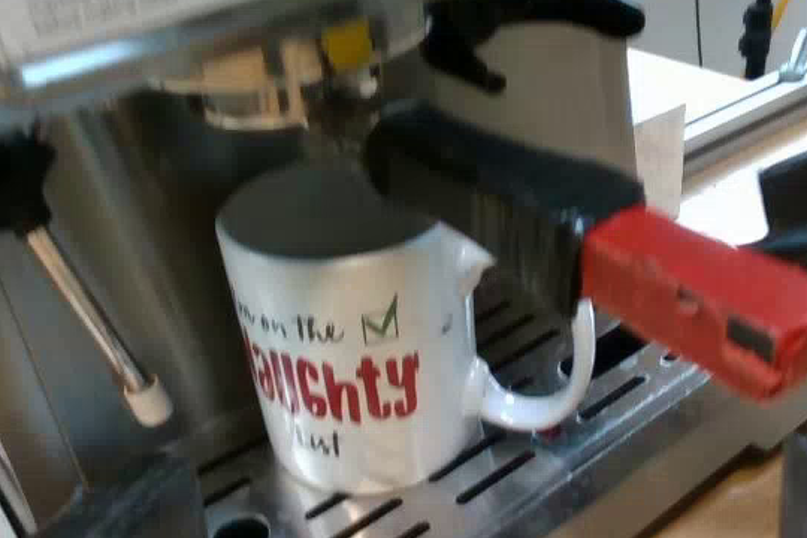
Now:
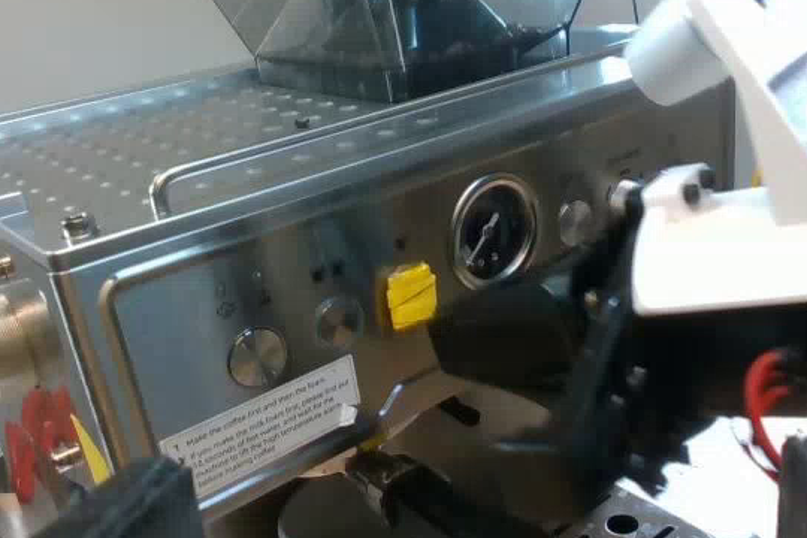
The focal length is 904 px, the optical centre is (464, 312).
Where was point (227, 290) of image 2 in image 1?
out of view
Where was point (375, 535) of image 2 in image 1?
[354, 234]
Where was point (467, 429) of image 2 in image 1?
[489, 100]
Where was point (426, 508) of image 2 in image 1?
[434, 151]
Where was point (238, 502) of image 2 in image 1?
[112, 83]
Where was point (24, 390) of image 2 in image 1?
out of view
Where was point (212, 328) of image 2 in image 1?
out of view
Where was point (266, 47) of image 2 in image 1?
out of view
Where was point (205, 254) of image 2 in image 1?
out of view
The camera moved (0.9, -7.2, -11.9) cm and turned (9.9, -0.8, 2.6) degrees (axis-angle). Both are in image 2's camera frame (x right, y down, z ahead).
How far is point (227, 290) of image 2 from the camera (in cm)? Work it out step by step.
Match in image 1: out of view, so can't triangulate
Depth by eye ≈ 27.5 cm
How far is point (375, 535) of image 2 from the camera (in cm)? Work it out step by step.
Match in image 1: (354, 234)
Lens distortion: small
Corrected for the turn = (354, 234) rotated by (-9.9, 0.8, -2.6) degrees = (367, 395)
Parallax in y = 395 - 535 = -140 px
Pixels from centre = 395 - 312 = 83 px
Depth = (focal length · move down - pixels from centre · move ahead) / parallax = (904 · (-7.2) - 83 · (-11.9)) / (-140) = (-6508.8 - (-987.7)) / (-140) = -5521.1 / (-140) = 39.4 cm
